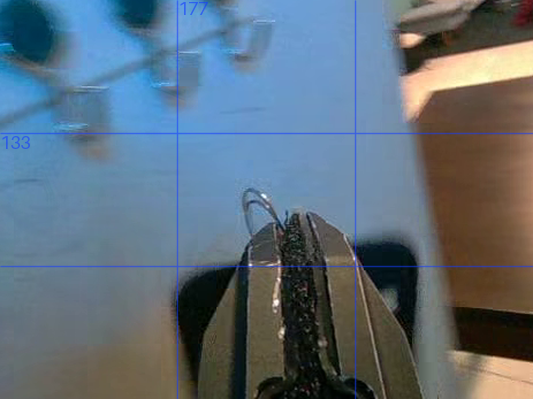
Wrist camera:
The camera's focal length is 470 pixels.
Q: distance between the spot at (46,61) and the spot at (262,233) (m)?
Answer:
0.096
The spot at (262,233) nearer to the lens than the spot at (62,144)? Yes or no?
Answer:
yes
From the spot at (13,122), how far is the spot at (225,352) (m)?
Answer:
0.106
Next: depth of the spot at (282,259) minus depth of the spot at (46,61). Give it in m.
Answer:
-0.053
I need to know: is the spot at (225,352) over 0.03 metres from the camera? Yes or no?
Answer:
yes
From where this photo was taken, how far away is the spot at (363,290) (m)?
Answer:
0.079
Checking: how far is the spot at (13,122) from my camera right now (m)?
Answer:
0.136
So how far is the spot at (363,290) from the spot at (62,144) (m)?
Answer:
0.113
